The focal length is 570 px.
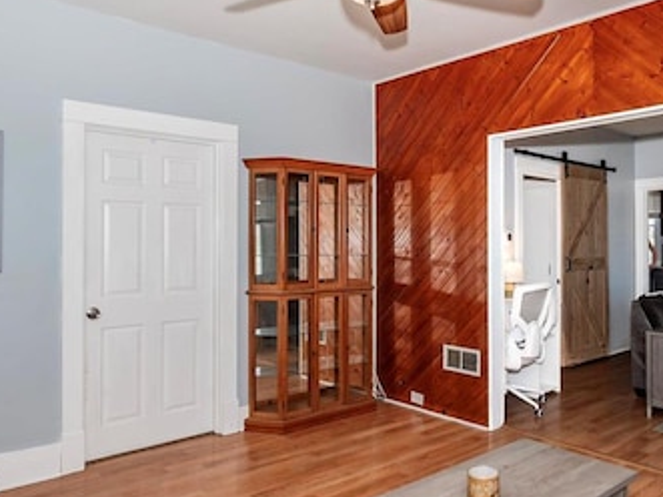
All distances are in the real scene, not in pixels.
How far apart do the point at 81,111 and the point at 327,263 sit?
195 centimetres

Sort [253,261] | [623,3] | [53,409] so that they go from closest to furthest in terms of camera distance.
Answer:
1. [623,3]
2. [53,409]
3. [253,261]

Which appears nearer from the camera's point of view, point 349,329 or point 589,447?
point 589,447

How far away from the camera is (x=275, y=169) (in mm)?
4352

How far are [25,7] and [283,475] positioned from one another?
3.15 metres

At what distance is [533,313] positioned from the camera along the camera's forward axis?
461 cm

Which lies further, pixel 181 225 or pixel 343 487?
pixel 181 225

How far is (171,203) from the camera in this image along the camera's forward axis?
13.9ft

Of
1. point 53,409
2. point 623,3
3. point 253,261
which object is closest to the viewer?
point 623,3

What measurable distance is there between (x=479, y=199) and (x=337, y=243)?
1191 millimetres

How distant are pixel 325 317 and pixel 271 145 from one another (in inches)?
56.2

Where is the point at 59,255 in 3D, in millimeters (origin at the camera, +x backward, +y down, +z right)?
(-3783, 44, -1618)

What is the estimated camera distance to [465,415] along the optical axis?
4.32 metres

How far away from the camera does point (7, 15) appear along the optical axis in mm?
3600

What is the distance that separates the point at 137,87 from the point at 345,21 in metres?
1.46

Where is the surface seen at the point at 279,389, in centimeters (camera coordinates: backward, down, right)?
(-430, 104, -35)

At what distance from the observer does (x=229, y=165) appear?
4392mm

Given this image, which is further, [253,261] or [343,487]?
[253,261]

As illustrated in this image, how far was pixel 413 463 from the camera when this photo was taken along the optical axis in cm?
356

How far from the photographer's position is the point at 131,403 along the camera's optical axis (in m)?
4.08

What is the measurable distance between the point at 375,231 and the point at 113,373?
2.35m

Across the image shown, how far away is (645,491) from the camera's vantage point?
9.53ft

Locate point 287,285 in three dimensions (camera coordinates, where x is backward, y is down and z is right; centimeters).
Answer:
(-437, 28, -30)
